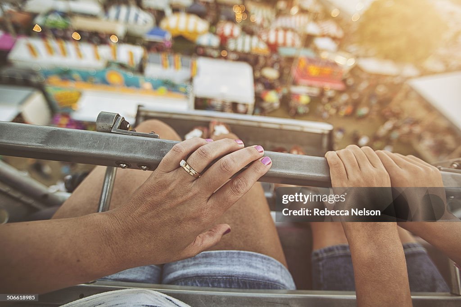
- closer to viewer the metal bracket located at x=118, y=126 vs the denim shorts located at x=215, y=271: metal bracket
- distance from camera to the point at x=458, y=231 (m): 0.366
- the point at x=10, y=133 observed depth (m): 0.335
